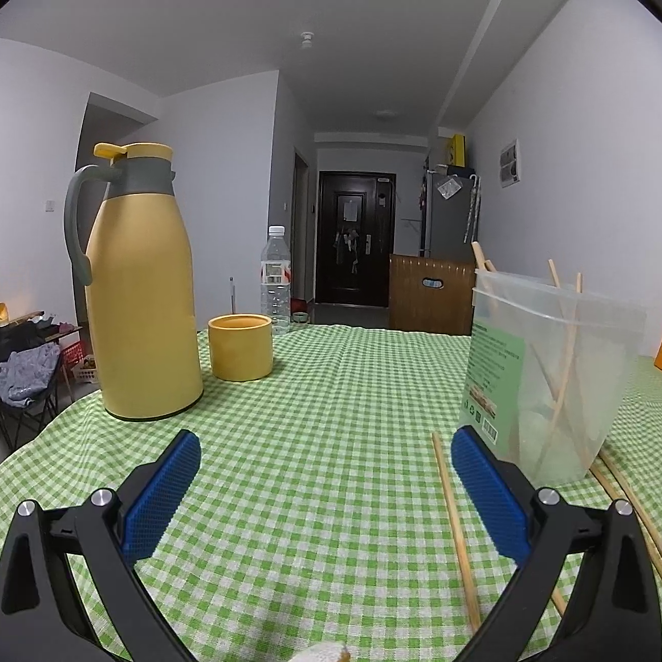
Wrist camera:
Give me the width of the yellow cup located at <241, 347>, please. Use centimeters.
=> It measures about 9.1 cm.
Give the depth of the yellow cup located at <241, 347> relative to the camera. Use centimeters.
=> Maybe 41.7 cm.
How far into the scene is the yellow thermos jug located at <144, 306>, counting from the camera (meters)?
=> Looks like 0.282 m.
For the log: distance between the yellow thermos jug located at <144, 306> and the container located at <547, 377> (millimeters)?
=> Around 362 mm, point to point.
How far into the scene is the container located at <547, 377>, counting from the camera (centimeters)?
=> Roughly 18.1 cm from the viewpoint.
